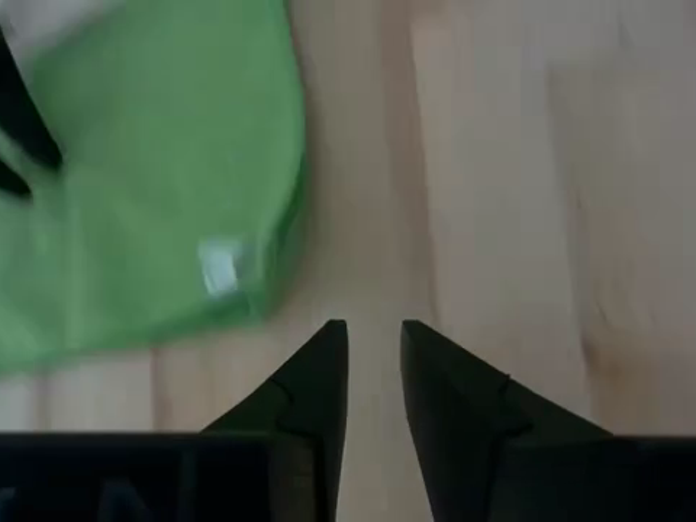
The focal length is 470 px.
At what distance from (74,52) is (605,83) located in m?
0.286

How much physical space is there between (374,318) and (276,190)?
7.4 centimetres

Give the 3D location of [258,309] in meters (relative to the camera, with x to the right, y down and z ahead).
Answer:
(-0.039, 0.021, 0.204)

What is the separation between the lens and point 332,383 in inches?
2.94

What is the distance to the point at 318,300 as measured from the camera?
196mm

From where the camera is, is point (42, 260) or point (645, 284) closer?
point (645, 284)

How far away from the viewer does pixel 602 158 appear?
0.542 feet

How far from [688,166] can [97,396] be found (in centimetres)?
26.8

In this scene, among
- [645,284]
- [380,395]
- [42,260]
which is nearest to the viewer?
[645,284]

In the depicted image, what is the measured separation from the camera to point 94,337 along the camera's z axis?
23.8cm

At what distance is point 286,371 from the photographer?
77 millimetres

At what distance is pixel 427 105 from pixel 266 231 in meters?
0.087

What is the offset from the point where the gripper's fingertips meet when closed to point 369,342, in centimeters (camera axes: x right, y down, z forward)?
(0.0, 1.2, 7.6)

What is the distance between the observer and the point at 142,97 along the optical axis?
25.1cm

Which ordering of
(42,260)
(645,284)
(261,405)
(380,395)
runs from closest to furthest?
(261,405), (645,284), (380,395), (42,260)

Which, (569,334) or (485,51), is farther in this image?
(485,51)

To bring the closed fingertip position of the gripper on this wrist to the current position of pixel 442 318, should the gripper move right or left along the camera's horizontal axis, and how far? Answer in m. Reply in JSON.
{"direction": "right", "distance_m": 0.028}

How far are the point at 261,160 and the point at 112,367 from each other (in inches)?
5.03

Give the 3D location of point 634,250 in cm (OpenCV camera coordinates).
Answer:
(9.5, -0.4, 15.7)

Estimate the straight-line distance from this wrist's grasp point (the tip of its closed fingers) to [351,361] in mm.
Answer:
80

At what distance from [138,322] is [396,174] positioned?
0.144 metres

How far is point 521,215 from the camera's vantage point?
0.564 ft

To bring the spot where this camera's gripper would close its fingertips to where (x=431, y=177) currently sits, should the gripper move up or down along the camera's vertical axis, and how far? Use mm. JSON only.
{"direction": "up", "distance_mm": 53}

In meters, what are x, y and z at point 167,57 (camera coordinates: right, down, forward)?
(-0.097, -0.109, 0.249)

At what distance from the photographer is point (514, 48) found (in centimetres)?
18.2

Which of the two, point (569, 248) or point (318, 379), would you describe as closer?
point (318, 379)

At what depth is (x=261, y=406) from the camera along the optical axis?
6.5 centimetres
